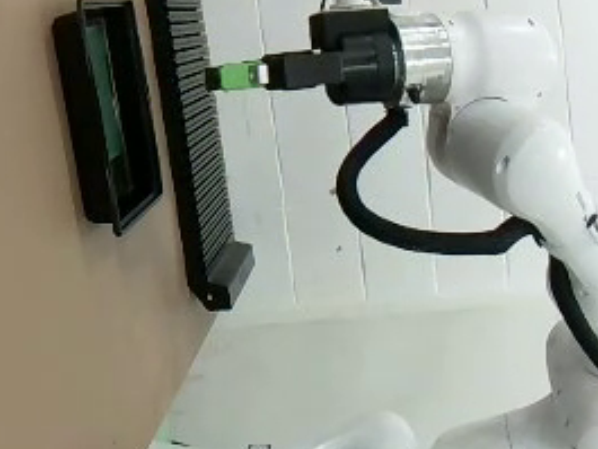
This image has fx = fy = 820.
Which one is farther, camera-wise: point (540, 292) or point (100, 233)?
Point (540, 292)
Give me the range from the camera to point (504, 350).
2.11 metres
dist point (163, 136) to point (260, 344)?
1.37 metres
In the actual world, point (477, 102) is how far from point (540, 292)?
1.49 metres
quick q: point (477, 102) under 1 metre from the cam? Answer yes or no.
Yes
